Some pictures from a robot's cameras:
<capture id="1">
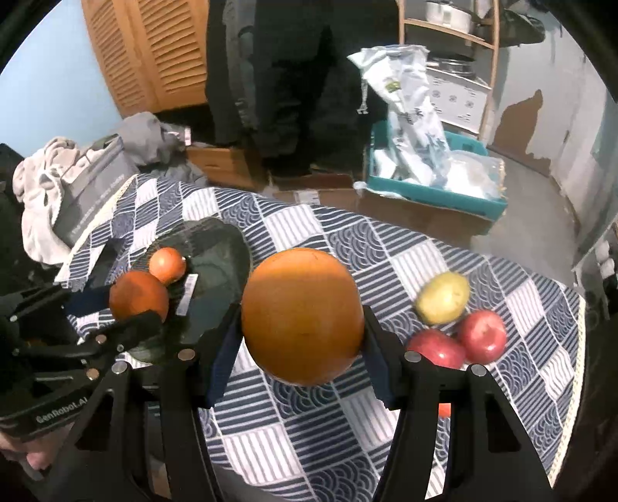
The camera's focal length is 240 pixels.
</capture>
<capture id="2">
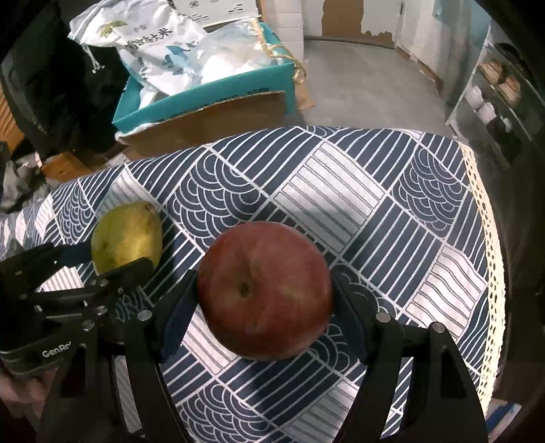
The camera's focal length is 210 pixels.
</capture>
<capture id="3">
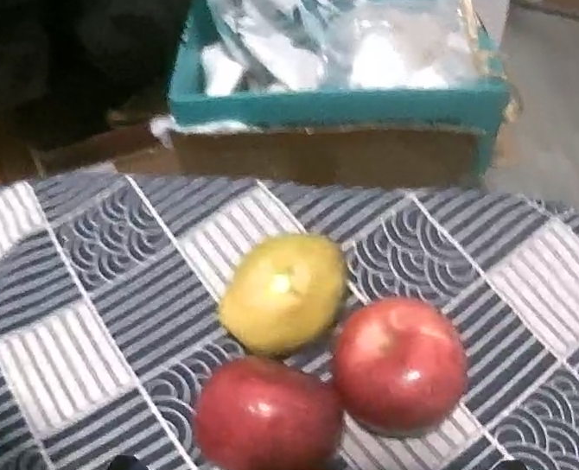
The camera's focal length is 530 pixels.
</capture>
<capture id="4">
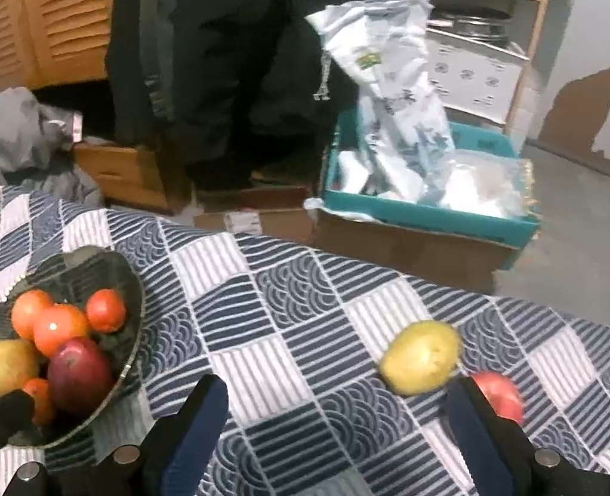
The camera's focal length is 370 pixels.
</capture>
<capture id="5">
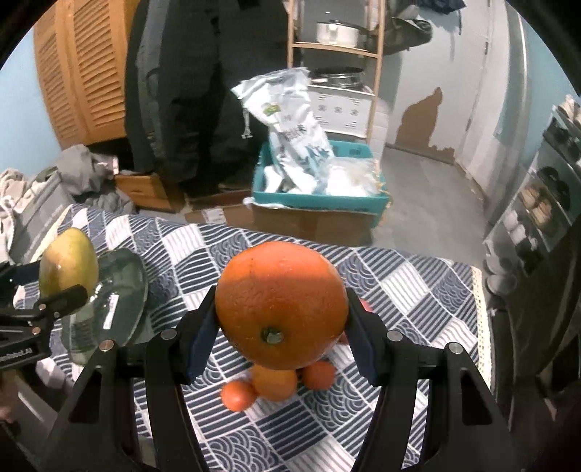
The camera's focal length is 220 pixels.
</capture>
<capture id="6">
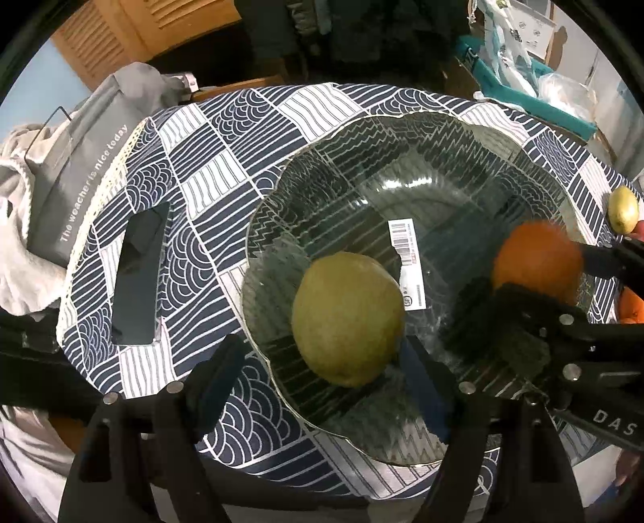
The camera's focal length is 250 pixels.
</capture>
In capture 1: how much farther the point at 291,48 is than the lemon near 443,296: 0.136 meters.
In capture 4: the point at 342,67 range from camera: 0.485 meters.
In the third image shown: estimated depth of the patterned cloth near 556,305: 0.315 meters.
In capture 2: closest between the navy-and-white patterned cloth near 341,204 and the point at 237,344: The point at 237,344.
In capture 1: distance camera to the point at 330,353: 0.082 meters.
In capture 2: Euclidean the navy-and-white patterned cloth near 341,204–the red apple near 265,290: 0.109 meters.
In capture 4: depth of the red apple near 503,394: 0.255 meters.
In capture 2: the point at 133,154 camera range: 0.535 meters.
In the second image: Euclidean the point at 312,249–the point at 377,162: 0.121 meters.
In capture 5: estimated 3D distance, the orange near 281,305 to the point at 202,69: 0.601 meters.
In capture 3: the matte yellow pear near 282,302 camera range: 0.277 meters.
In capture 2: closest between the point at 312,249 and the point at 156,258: The point at 312,249.
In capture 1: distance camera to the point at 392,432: 0.200 meters.
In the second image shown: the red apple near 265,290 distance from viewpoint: 0.087 meters.
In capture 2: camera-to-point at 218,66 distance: 0.298 meters.
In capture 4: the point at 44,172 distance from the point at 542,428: 1.152 meters.
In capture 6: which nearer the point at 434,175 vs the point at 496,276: The point at 496,276.
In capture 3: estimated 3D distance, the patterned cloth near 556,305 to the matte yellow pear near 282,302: 0.181 meters.
